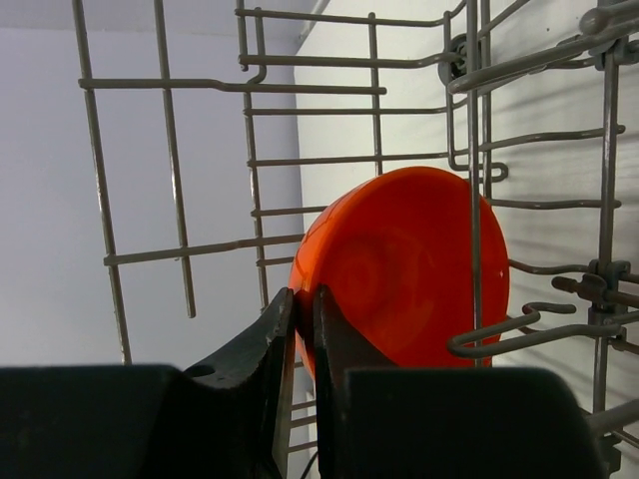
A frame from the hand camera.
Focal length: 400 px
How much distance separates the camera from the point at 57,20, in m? 0.624 meters
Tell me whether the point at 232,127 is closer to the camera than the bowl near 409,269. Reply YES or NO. NO
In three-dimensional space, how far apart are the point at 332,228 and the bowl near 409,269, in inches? 2.8 inches
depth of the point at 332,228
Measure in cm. 13.5 centimeters
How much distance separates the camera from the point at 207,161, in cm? 76.0 centimeters
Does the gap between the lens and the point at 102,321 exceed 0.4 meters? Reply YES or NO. YES
